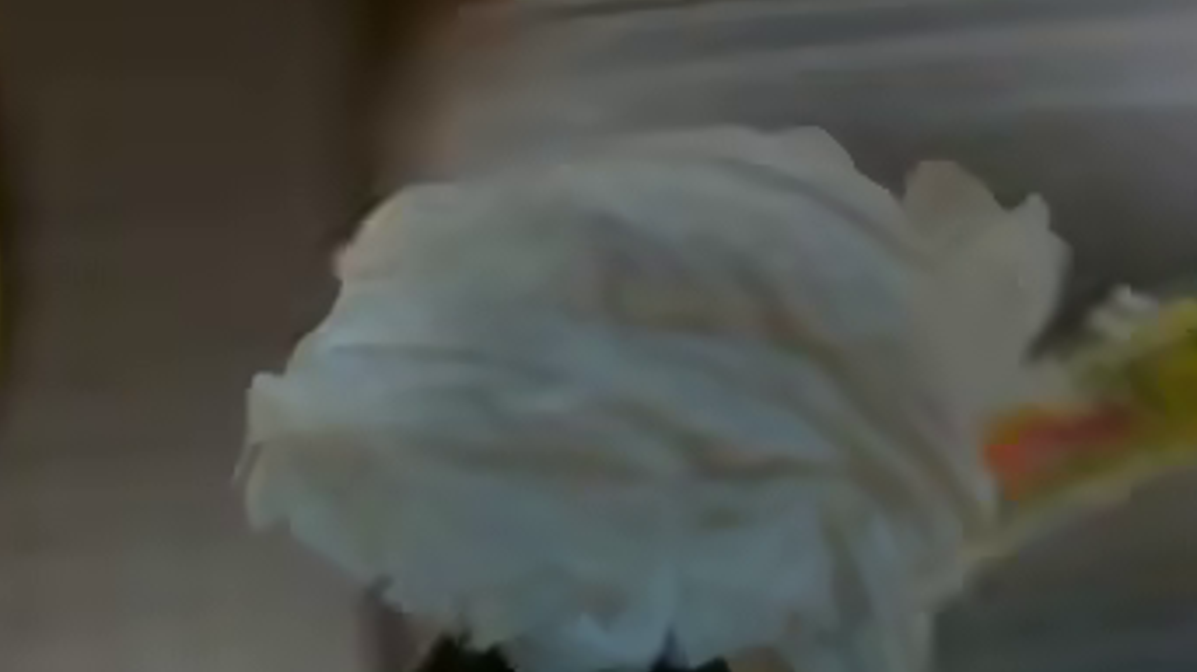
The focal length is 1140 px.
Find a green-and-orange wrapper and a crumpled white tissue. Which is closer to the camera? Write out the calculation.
Green-and-orange wrapper: pixel (1163, 376), depth ≈ 26.6 cm
Crumpled white tissue: pixel (642, 411), depth ≈ 9.0 cm
Comparison: 9.0 < 26.6
Answer: crumpled white tissue
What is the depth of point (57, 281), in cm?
25.2
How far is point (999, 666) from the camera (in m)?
0.259
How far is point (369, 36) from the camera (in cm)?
26.3
